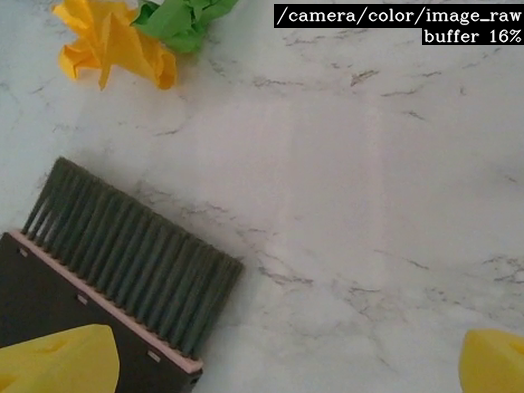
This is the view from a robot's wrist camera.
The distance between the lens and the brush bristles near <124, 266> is 238 millimeters.
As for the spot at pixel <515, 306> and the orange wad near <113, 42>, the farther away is the orange wad near <113, 42>.
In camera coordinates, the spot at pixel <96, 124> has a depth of 294 millimeters.
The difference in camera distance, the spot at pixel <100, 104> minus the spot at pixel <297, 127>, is 66 millimeters.
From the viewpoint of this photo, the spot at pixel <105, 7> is 281 millimeters away.
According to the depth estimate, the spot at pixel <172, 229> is 235 millimeters from the camera.
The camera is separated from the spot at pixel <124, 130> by 283 millimeters.
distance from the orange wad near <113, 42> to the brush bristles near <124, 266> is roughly 131 millimeters
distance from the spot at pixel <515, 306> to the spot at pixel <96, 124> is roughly 261 millimeters
